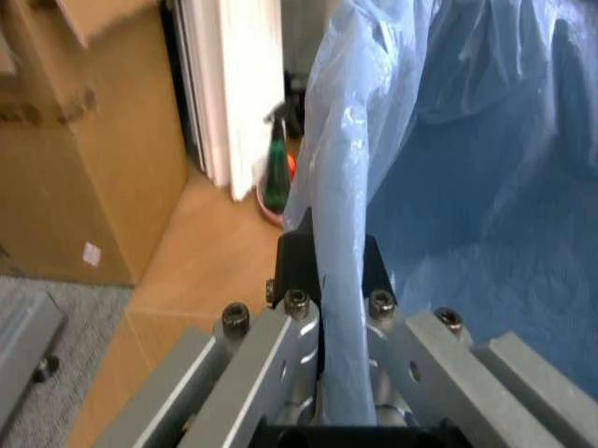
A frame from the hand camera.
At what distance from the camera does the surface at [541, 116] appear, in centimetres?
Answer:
17.3 centimetres or so.
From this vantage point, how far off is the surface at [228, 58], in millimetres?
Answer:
666 millimetres.
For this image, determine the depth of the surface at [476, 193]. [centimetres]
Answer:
I'd say 20.2 centimetres.
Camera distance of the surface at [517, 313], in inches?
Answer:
About 8.0 inches.
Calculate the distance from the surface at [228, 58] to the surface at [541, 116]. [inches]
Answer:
That's roughly 24.2 inches.
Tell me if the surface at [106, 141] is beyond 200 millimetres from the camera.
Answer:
yes
